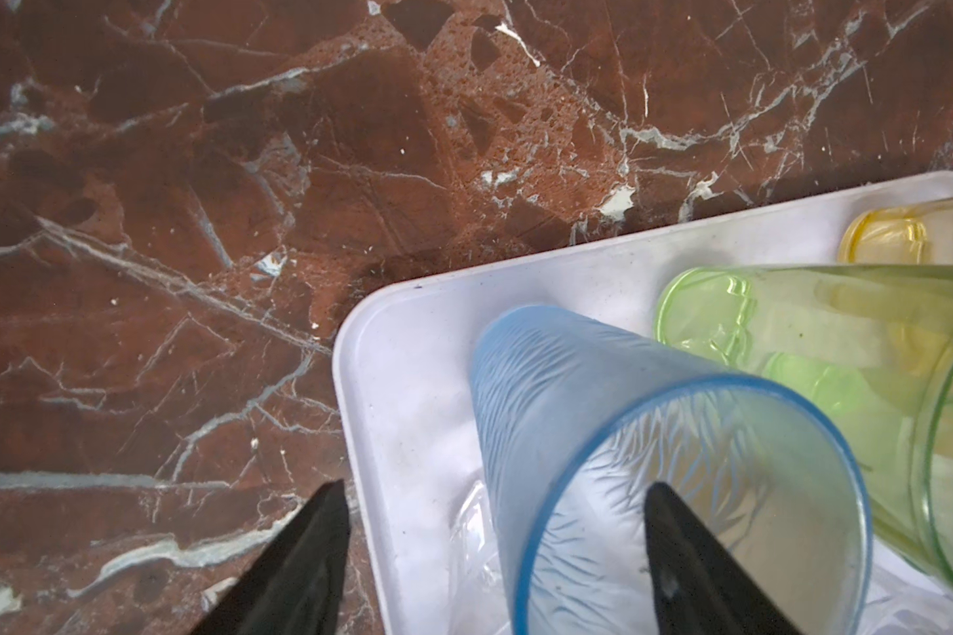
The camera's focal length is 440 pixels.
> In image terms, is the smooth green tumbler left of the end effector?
Nope.
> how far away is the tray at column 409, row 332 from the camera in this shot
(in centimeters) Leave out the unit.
21.4
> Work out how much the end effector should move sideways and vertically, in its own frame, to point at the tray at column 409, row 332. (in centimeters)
left by 4.4, down by 3.8
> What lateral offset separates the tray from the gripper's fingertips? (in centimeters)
left by 4.4
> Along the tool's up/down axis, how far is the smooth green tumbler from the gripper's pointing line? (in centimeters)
up by 1.4
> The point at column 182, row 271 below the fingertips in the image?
Nope.
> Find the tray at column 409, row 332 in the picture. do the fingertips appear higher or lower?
Lower.
